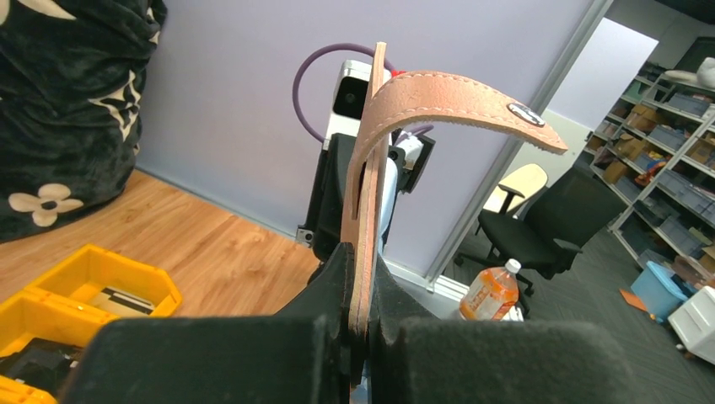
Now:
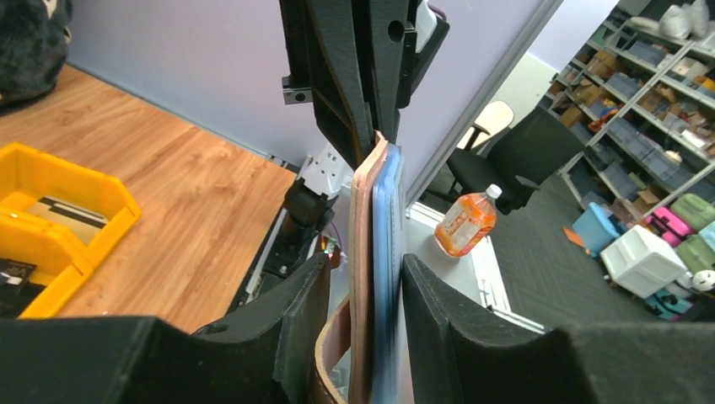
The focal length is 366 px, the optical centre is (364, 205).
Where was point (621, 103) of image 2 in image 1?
[669, 155]
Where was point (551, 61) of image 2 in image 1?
[581, 120]
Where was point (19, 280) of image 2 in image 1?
[76, 363]
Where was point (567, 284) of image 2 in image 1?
[630, 355]
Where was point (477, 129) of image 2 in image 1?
[510, 192]
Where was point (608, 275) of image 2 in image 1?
[681, 344]
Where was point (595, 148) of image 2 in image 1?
[646, 202]
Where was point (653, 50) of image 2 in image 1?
[695, 101]
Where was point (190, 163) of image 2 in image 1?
[228, 249]
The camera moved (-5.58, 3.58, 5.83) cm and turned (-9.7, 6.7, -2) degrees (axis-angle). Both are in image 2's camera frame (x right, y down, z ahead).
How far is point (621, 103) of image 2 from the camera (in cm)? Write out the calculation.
In image 1: (669, 155)
Lens distortion: small
Without the rotation = (669, 155) rotated by (9.7, -6.7, 2) degrees = (614, 107)
Disparity in x = 614 - 621 = -7 px, too small to triangulate
Depth by eye ~ 467.4 cm
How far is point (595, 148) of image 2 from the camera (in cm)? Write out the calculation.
In image 1: (646, 202)
Lens distortion: small
Without the rotation = (646, 202) rotated by (9.7, -6.7, 2) degrees = (587, 151)
Disparity in x = 587 - 595 = -8 px, too small to triangulate
Depth by eye ~ 464.4 cm
